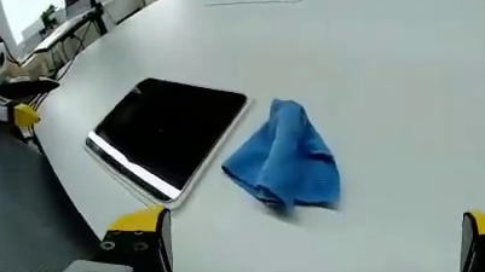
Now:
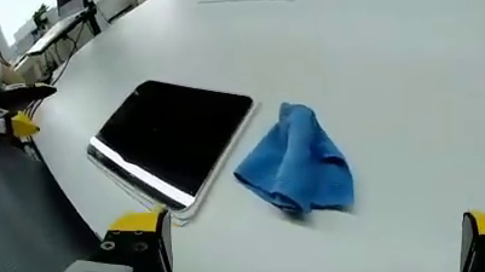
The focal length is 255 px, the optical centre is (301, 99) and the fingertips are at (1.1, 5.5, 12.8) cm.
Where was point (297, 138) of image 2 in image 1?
[284, 134]
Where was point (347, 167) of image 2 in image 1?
[334, 164]
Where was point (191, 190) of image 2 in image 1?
[179, 183]
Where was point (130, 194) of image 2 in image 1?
[124, 186]
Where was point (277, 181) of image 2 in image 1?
[261, 175]
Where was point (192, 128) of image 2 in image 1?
[186, 124]
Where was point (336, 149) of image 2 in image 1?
[325, 146]
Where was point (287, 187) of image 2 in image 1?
[270, 181]
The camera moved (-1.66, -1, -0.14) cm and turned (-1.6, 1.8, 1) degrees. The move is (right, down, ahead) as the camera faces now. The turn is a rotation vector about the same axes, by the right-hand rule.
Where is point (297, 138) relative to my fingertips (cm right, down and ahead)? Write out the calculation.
Match in image 1: (284, 134)
Lens distortion: small
Without the rotation = (284, 134) rotated by (1.6, -1.8, -1) degrees = (277, 127)
Parallax in x = 277 − 297 = -20 px
Pixels from centre = 277 − 301 = -24 px
Depth = (focal length × move right − pixels from centre × move ahead) / parallax = (255 × (-1.66) − (-24) × (-0.14)) / (-20) = (-423.3 − 3.36) / (-20) = -426.66 / (-20) = 21.3 cm
Right of the camera = (x − centre x) × depth / focal length = (297 − 301) × 21.3 / 255 = -0.3 cm
Down from the camera = (y − centre y) × depth / focal length = (138 − 99) × 21.3 / 255 = 3.3 cm
Offset = (right, down, depth) − fingertips = (-0.3, 3.3, 21.3) − (1.1, 5.5, 12.8) = (-1.4, -2.2, 8.5) cm
Is that point where the fingertips would close? no
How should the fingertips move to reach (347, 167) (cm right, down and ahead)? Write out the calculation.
Match in image 1: (334, 164)
Lens distortion: small
Without the rotation = (334, 164) rotated by (1.6, -1.8, -1) degrees = (327, 156)
Parallax in x = 327 − 347 = -20 px
Pixels from centre = 327 − 301 = 26 px
Depth = (focal length × move right − pixels from centre × move ahead) / parallax = (255 × (-1.66) − 26 × (-0.14)) / (-20) = (-423.3 − (-3.64)) / (-20) = -419.66 / (-20) = 21.0 cm
Right of the camera ≈ 3.9 cm
Down from the camera ≈ 5.7 cm
Offset = (right, down, depth) − fingertips = (3.9, 5.7, 21.0) − (1.1, 5.5, 12.8) = (2.8, 0.2, 8.2) cm
Is that point where the fingertips would close? no
